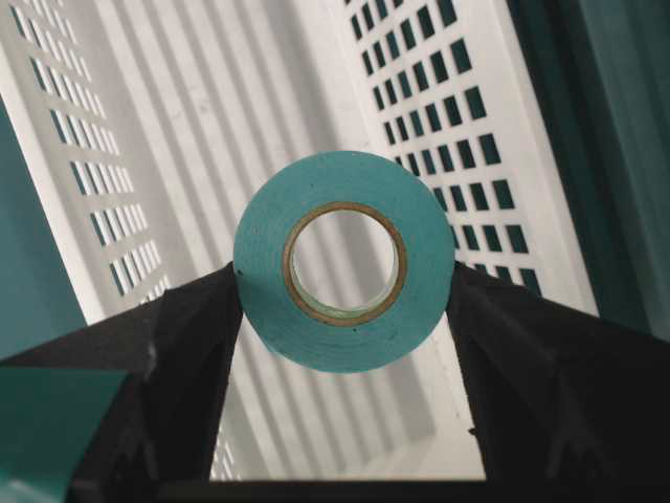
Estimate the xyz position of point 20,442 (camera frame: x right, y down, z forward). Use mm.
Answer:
(-36, 21, 78)

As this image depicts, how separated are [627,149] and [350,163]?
234mm

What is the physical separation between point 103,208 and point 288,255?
0.09 metres

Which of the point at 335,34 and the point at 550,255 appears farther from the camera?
the point at 335,34

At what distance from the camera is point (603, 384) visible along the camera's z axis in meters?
0.09

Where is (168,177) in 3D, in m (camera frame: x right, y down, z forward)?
(-0.072, -0.037, 0.302)

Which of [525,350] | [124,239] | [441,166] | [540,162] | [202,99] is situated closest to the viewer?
[525,350]

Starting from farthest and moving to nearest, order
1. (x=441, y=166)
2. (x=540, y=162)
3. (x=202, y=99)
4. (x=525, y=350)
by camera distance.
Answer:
(x=202, y=99) → (x=441, y=166) → (x=540, y=162) → (x=525, y=350)

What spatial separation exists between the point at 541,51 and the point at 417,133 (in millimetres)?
94

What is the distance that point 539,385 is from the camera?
0.10 m

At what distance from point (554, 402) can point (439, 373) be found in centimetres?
24.3

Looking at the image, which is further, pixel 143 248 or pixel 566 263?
pixel 143 248

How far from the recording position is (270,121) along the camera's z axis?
310mm

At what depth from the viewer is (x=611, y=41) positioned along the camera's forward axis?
0.32m

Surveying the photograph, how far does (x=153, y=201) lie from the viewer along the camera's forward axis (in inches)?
11.85

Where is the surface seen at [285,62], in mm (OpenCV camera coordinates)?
(-21, -90, 309)

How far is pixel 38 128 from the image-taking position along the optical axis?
0.18 metres

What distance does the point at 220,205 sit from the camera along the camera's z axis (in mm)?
308

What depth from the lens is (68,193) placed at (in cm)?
18.3

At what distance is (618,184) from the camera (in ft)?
1.10

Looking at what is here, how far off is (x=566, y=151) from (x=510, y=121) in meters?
0.14

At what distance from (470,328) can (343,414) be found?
8.00 inches
